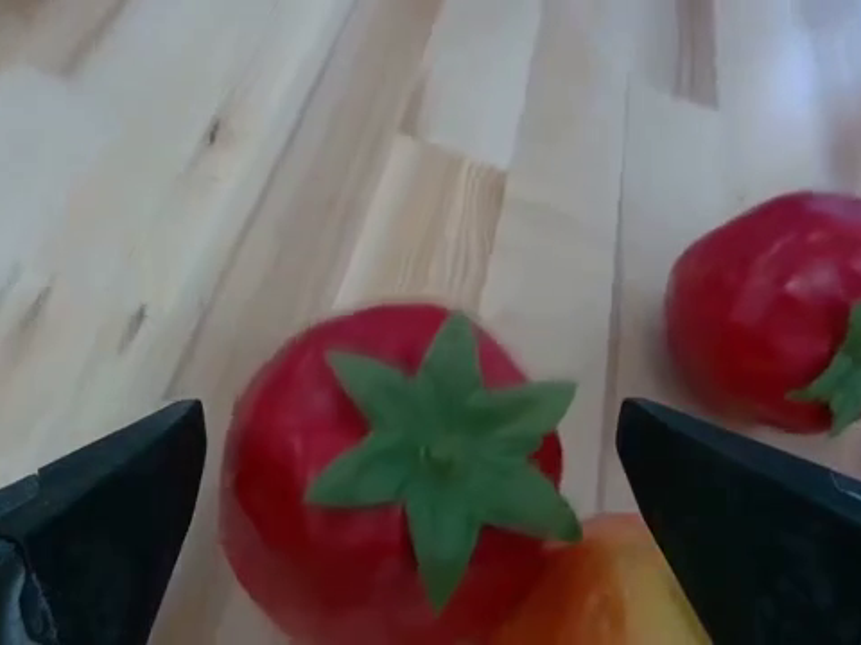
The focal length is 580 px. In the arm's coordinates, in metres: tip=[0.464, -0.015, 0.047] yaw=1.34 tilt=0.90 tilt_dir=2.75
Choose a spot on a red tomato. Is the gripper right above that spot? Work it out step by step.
Red tomato: at (397, 475)
Going straight down, the gripper lands at: (412, 429)
Offset right in the image: about -0.007 m
Offset up in the image: about -0.013 m
Image right, in the arm's axes = (cos(yaw), sin(yaw)) = (cos(1.34), sin(1.34)) = (0.229, 0.973)
Image up, in the arm's axes = (-sin(yaw), cos(yaw)) = (-0.973, 0.229)
Move = offset right * image right + offset up * image up = -0.007 * (0.229, 0.973) + (-0.013) * (-0.973, 0.229) = (0.011, -0.010) m
Goal = tip + move = (0.464, -0.015) + (0.011, -0.010) = (0.475, -0.025) m
Distance to move = sqrt(0.011^2 + (-0.010)^2) = 0.015 m
Lined up (within 0.02 m)? 0.015 < 0.02, so yes
